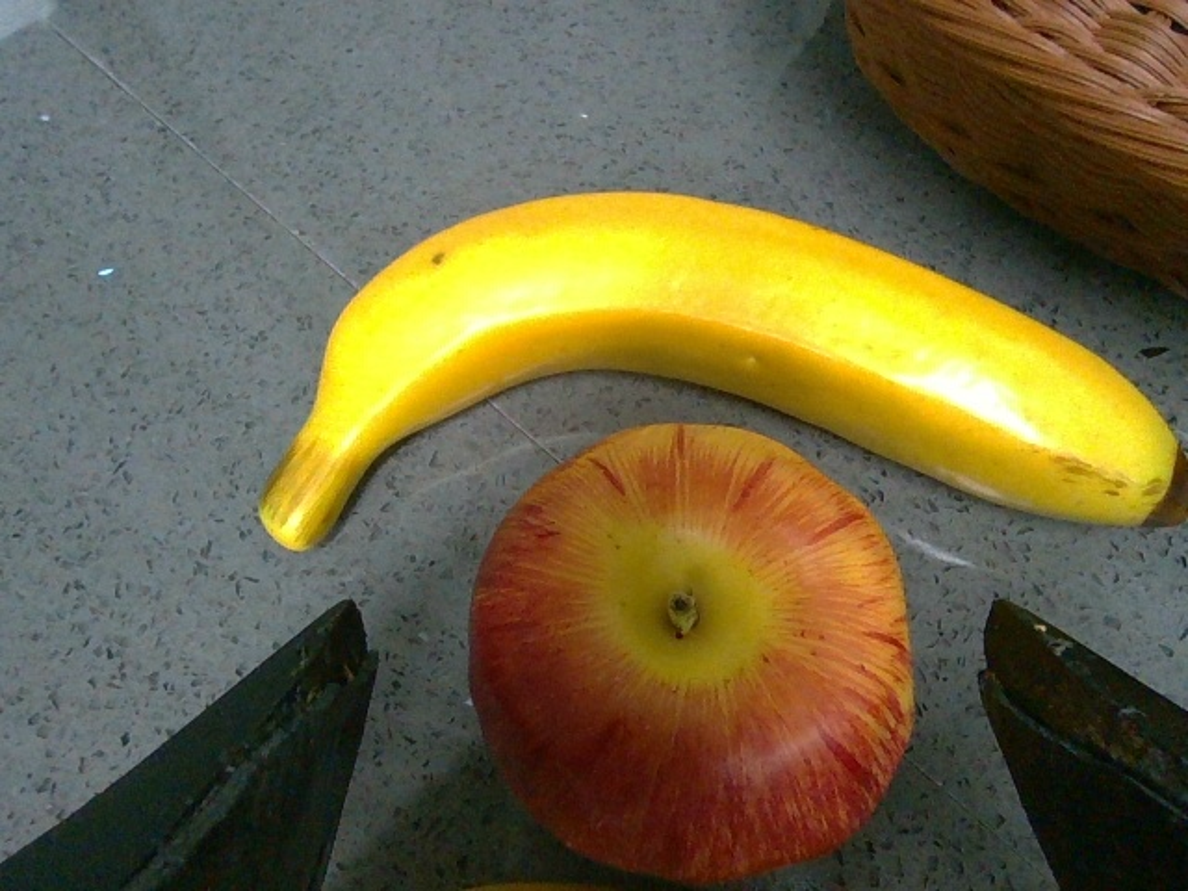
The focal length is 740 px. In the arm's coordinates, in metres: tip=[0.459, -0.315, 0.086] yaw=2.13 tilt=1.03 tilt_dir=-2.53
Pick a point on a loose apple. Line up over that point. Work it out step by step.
Loose apple: at (687, 652)
Where the gripper would land: (658, 612)
Error right in the image ≈ 0.003 m
Error up in the image ≈ -0.006 m
Image right, in the arm's axes = (cos(yaw), sin(yaw)) = (cos(2.13), sin(2.13)) = (-0.531, 0.848)
Image up, in the arm's axes = (-sin(yaw), cos(yaw)) = (-0.848, -0.531)
Move = error right × image right + error up × image up = 0.003 × (-0.531, 0.848) + (-0.006) × (-0.848, -0.531) = (0.003, 0.006) m
New position = tip + move = (0.459, -0.315) + (0.003, 0.006) = (0.462, -0.309) m
Length of the move = √(0.003² + 0.006²) = 0.007 m
Lined up already (within 0.02 m)? 0.007 < 0.02, so yes
